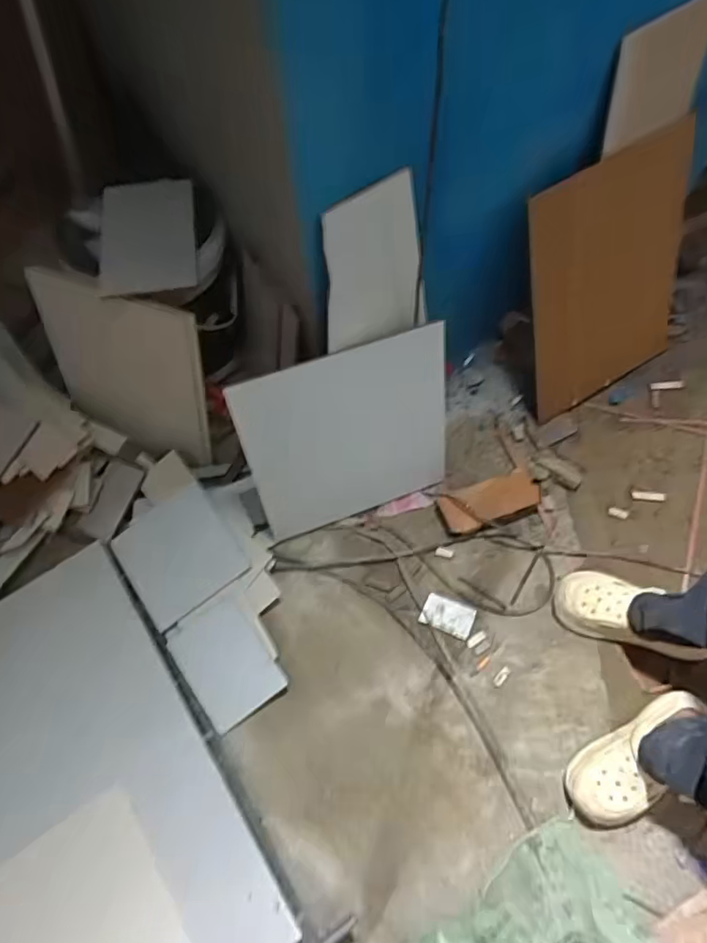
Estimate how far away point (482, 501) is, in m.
1.133
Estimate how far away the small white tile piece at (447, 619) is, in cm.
107.7
